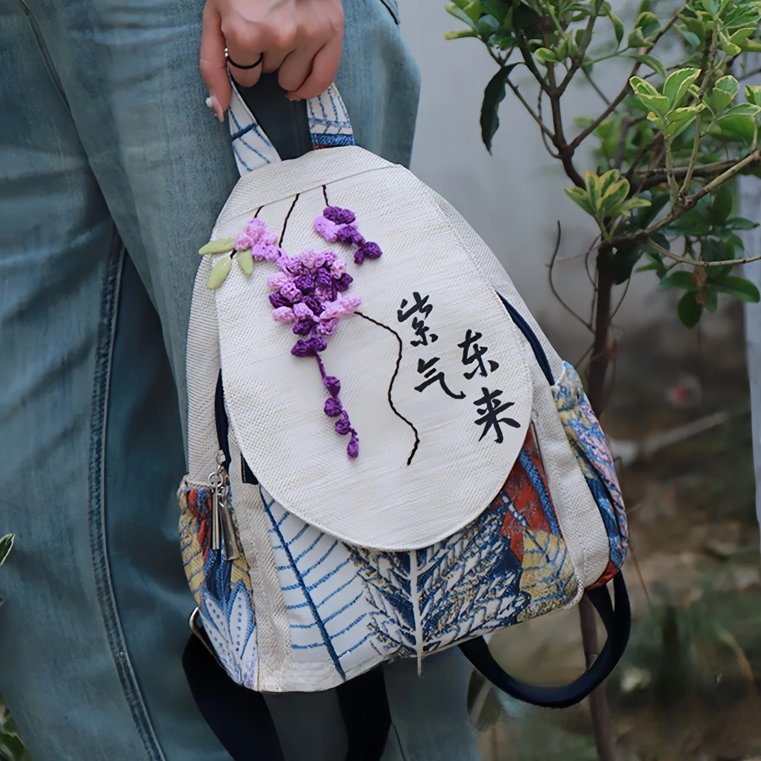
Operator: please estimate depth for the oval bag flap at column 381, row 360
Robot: 0.741 meters
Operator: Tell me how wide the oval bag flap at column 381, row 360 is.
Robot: 0.169 meters
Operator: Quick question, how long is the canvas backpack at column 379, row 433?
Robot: 0.384 meters
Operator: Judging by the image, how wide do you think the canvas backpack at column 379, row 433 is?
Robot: 0.236 meters
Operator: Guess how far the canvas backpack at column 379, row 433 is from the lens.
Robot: 0.739 meters
